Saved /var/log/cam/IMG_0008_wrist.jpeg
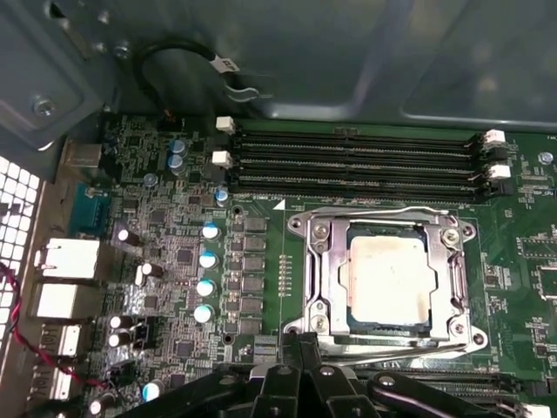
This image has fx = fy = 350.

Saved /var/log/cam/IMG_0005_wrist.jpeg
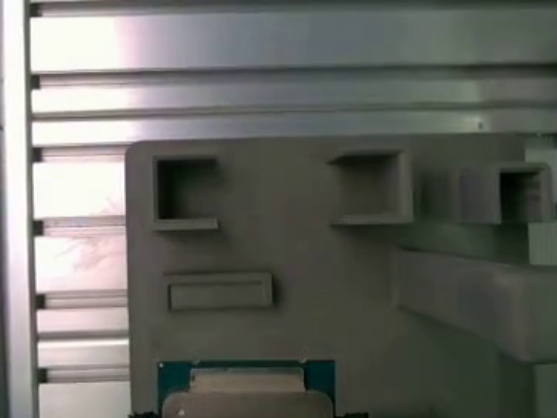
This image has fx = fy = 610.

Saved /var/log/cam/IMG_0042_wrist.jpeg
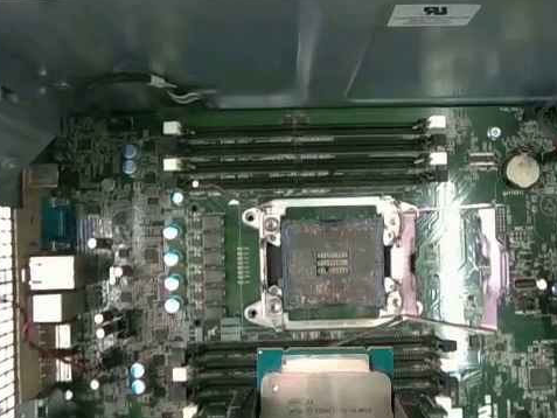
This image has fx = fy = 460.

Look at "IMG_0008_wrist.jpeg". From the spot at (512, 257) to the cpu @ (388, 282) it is 75 millimetres.
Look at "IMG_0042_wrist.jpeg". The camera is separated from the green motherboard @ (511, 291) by 267 millimetres.
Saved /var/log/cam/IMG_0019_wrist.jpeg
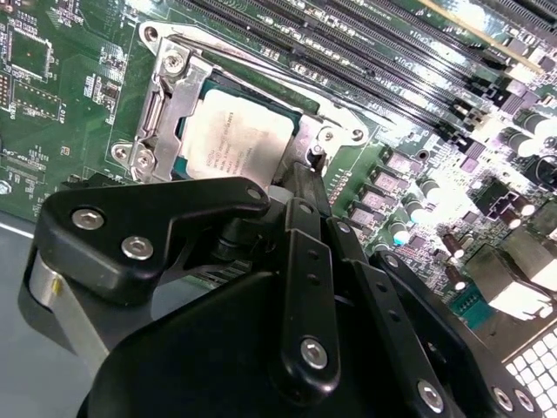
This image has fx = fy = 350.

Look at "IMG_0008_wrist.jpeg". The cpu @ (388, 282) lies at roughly 175 millimetres from the camera.
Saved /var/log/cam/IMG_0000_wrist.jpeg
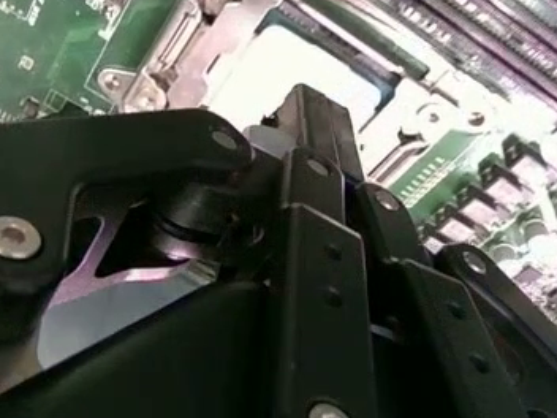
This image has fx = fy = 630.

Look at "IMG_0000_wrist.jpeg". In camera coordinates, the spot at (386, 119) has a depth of 183 millimetres.
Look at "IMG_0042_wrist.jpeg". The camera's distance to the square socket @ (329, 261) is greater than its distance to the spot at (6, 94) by 80 millimetres.
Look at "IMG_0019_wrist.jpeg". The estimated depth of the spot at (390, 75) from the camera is 139 millimetres.
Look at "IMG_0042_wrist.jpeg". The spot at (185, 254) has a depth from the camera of 272 millimetres.
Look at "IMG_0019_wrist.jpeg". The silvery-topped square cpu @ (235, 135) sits 149 millimetres from the camera.
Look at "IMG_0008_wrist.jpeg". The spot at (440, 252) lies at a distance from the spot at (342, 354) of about 74 millimetres.
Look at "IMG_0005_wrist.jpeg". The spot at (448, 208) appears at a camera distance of 342 millimetres.
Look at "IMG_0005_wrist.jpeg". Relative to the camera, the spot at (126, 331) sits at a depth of 323 millimetres.
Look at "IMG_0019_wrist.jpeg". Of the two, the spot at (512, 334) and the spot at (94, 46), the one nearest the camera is the spot at (94, 46).
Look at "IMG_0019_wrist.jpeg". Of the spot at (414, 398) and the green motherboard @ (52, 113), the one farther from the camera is the green motherboard @ (52, 113).
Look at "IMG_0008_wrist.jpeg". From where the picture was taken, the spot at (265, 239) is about 185 millimetres away.
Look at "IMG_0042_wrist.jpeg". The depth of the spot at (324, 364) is 152 millimetres.
